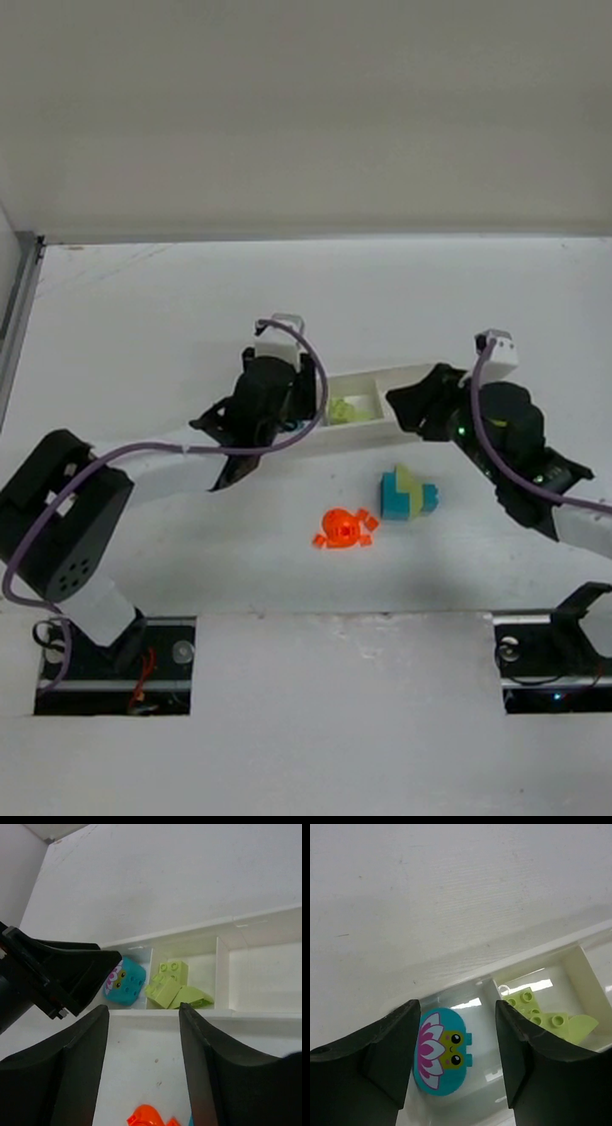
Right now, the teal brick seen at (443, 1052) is 5 centimeters from the gripper tips.
